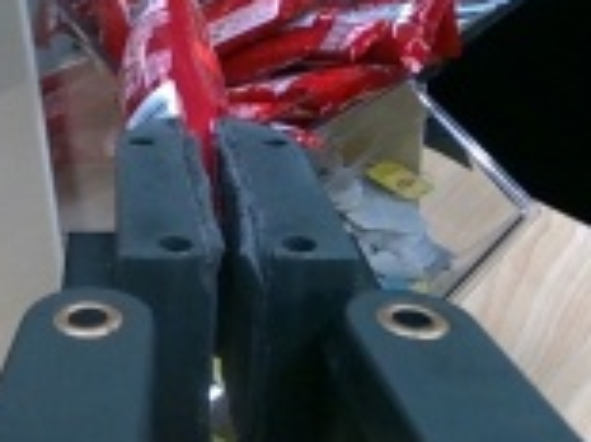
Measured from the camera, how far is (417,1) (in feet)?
0.927

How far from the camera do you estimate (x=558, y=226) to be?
613 mm

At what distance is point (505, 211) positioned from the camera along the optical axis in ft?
1.527

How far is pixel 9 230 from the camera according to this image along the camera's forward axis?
277mm

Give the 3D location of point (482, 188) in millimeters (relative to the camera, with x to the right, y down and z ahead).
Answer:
(96, -19, 474)

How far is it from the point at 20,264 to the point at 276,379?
8.83 inches

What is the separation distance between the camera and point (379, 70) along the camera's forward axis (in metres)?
0.273

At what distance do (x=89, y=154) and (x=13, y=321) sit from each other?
0.084 m

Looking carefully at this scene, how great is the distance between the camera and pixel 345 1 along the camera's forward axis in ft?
0.973

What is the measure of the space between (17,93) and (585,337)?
0.391 metres

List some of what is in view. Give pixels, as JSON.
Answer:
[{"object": "packet", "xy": [169, 43]}]

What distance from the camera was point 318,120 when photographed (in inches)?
10.21

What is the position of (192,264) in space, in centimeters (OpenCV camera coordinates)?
(-1.0, 0.4, 7.7)

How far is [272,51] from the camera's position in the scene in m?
0.255
